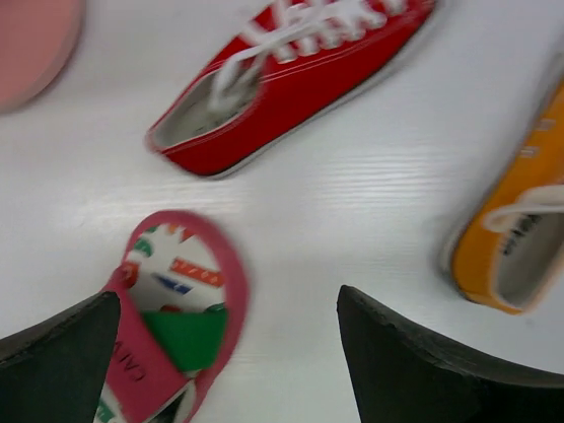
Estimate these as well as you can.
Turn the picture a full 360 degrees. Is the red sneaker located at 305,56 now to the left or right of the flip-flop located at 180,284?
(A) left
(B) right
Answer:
B
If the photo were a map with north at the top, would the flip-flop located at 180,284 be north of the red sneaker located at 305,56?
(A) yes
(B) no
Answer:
B
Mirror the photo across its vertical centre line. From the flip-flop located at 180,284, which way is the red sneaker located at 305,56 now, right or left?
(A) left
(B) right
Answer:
A
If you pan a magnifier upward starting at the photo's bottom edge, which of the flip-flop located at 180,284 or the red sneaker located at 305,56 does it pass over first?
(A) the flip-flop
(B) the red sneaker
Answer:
A
